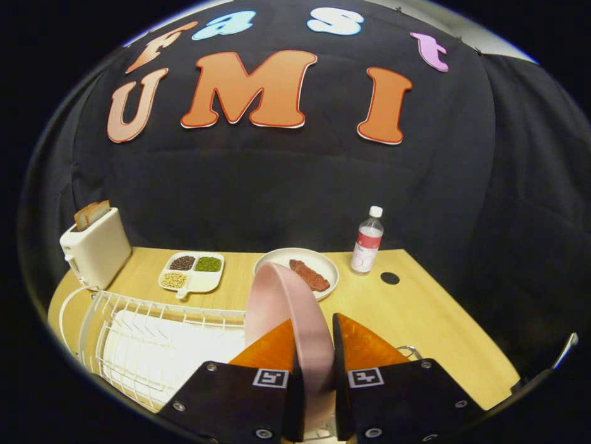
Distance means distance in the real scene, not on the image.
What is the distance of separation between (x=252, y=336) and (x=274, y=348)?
0.138 meters

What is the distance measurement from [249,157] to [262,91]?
209mm

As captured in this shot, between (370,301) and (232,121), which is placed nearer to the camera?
(370,301)

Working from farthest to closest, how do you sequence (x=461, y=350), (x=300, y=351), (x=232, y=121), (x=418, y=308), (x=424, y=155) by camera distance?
1. (x=424, y=155)
2. (x=232, y=121)
3. (x=418, y=308)
4. (x=461, y=350)
5. (x=300, y=351)

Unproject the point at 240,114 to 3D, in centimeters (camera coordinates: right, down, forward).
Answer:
(-14.6, -31.5, 44.9)

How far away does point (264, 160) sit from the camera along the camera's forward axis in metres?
0.510

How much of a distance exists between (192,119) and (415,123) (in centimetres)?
64.3

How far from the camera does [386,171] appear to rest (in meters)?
0.545

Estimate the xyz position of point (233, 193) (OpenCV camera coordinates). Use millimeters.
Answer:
(-168, -88, 542)

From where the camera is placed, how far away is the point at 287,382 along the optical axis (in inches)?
2.29

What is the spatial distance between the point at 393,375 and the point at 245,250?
1.950ft

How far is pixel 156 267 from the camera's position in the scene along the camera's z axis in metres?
0.430

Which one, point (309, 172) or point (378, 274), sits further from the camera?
point (309, 172)

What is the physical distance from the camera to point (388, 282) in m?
0.449

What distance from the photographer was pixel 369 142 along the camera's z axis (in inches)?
19.98

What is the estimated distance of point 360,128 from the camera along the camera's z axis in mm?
488

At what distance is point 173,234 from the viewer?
582 millimetres
